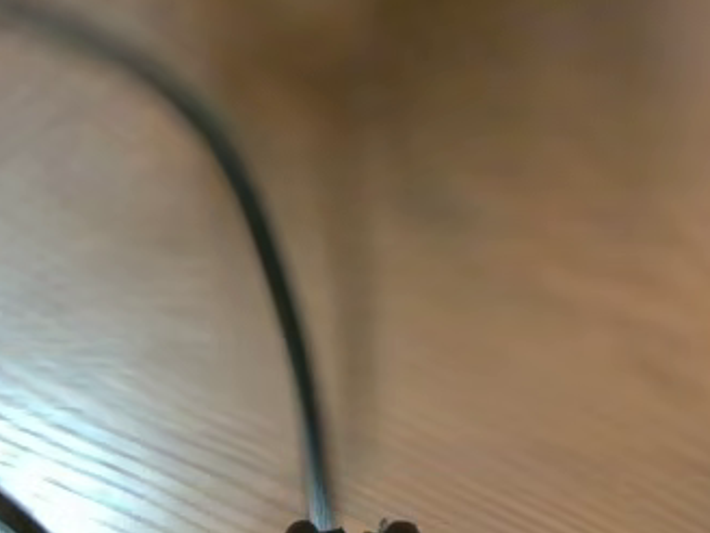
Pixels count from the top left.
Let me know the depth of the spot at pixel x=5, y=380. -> Around 15.8 cm.
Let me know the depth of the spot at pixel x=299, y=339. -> Around 17.6 cm.
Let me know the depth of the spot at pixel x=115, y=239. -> Around 15.9 cm.
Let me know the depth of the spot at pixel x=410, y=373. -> Around 18.6 cm.
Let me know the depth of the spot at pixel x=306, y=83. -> Around 16.4 cm.
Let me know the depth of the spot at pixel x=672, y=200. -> Around 19.8 cm.
